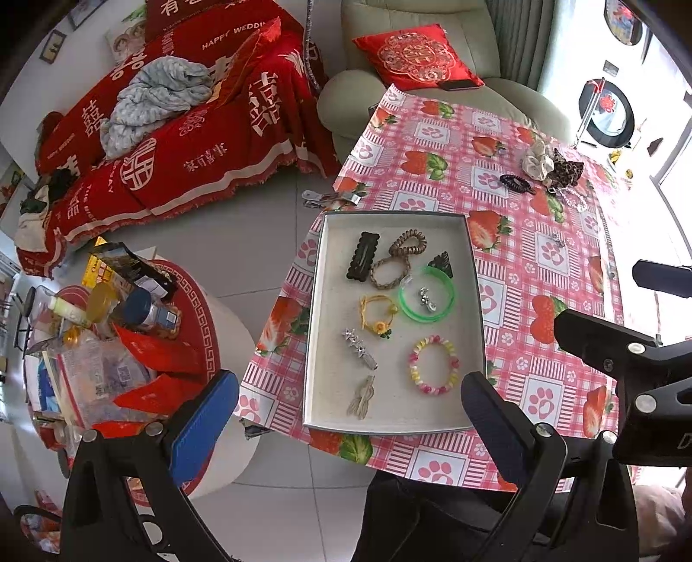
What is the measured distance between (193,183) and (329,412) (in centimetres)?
116.3

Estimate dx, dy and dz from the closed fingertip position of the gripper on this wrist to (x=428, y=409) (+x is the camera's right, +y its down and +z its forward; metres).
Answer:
(0.096, 0.102, 0.159)

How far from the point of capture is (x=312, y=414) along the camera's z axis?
0.985 ft

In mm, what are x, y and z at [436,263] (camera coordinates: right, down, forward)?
(118, -44, 346)

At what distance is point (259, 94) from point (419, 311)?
35.59 inches

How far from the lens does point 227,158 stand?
91.5 cm

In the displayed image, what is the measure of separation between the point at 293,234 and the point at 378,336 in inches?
32.29

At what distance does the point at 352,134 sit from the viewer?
704 millimetres

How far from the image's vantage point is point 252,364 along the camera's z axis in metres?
0.306

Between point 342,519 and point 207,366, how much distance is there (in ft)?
2.221

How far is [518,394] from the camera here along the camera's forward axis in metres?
0.283

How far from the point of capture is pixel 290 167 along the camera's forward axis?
3.850 ft

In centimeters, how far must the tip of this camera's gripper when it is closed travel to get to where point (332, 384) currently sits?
19.9

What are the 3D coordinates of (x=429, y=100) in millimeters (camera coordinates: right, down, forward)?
(209, -507, 534)

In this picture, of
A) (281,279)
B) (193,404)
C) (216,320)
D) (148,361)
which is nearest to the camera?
(193,404)

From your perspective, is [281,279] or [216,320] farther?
[281,279]

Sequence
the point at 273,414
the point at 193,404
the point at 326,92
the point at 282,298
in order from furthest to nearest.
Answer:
the point at 326,92, the point at 282,298, the point at 273,414, the point at 193,404

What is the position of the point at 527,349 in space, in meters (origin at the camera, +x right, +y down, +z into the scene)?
(0.245, 0.074, 0.301)

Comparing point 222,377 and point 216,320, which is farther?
point 216,320

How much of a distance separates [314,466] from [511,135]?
3.644ft

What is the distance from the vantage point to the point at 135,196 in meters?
0.937

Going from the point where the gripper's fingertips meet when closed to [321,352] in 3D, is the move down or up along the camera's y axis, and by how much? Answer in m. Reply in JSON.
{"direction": "down", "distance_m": 0.038}

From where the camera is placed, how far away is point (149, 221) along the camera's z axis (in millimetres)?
1109

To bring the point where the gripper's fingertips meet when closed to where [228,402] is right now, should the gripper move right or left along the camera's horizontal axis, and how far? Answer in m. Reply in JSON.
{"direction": "left", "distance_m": 0.050}

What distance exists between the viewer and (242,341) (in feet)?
2.368

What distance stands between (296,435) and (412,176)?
1.464 ft

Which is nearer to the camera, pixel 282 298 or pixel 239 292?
pixel 282 298
